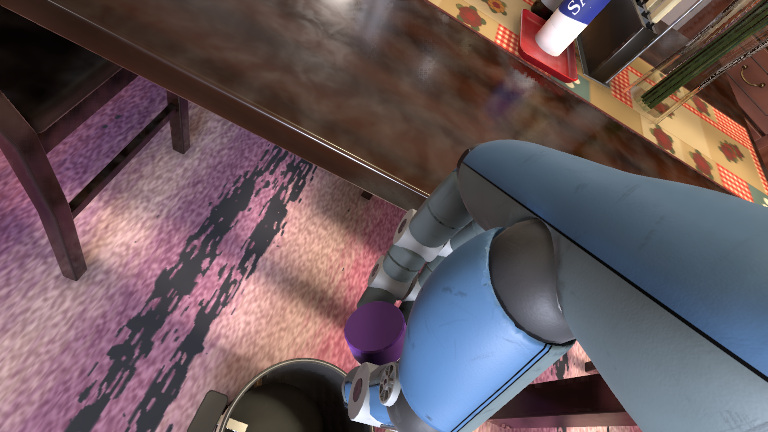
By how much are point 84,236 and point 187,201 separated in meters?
0.24

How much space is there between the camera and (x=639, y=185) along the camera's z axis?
0.10 metres

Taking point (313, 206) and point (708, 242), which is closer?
point (708, 242)

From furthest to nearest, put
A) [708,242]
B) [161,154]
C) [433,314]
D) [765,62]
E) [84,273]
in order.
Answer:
[765,62] → [161,154] → [84,273] → [433,314] → [708,242]

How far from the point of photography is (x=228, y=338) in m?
0.94

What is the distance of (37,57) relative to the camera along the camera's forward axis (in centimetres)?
58.6

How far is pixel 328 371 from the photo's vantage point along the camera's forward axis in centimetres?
68.8

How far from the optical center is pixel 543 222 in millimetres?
117

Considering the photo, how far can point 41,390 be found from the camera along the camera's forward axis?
2.502 feet

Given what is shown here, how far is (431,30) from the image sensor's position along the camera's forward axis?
0.53 metres

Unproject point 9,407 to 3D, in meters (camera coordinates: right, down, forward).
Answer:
(-0.724, 0.370, 0.734)

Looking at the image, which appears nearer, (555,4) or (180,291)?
(555,4)

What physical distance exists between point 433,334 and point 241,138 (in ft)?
4.01

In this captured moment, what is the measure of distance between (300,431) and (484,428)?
1.731 ft

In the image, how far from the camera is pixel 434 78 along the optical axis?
477 mm

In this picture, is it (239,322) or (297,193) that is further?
(297,193)

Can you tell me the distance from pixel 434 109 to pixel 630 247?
1.274ft

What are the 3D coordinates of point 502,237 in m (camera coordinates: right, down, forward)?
(0.037, 0.007, 0.120)

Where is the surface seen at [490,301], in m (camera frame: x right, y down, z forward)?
(0.032, 0.025, 0.112)

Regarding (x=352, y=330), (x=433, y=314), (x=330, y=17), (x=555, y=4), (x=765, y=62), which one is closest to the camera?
(x=433, y=314)

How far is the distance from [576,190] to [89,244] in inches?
43.85

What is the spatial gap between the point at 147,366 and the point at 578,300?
1.00m

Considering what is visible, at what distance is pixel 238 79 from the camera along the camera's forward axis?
0.36 meters
